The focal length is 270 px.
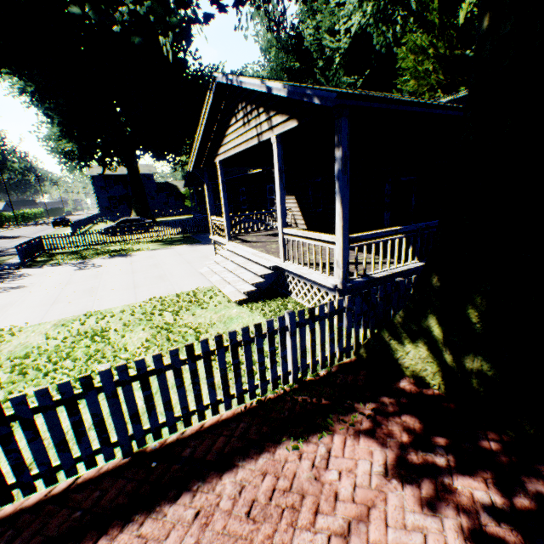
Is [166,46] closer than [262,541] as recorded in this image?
No

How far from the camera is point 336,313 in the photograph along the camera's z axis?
15.2 ft

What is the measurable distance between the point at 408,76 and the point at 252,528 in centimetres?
2142

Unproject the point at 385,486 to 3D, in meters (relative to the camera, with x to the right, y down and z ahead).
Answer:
(1.21, 2.29, 2.90)

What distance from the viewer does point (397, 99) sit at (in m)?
4.70

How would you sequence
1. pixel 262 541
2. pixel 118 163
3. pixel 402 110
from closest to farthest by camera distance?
pixel 262 541, pixel 402 110, pixel 118 163

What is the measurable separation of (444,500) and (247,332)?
9.08ft

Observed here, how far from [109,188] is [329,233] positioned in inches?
1972

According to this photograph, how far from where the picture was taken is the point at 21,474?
292cm

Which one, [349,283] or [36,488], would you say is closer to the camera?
[36,488]

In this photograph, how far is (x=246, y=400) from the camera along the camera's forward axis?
424 centimetres

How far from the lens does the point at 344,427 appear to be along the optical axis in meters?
3.65

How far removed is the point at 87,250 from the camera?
64.1 ft

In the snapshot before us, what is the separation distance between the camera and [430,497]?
9.08 feet

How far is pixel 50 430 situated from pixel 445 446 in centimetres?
454

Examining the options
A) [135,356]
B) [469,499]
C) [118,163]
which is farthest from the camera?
[118,163]

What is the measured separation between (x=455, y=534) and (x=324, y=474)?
123 centimetres

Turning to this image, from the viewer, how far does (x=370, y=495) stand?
2822mm

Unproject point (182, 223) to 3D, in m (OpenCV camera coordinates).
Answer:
(-7.63, -4.16, 23.14)

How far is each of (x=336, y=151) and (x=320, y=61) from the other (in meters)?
43.6

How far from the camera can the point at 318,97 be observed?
4664 mm

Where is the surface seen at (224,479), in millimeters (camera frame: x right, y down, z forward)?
(-536, 2359, 3088)

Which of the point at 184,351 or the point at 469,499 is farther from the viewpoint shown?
the point at 184,351
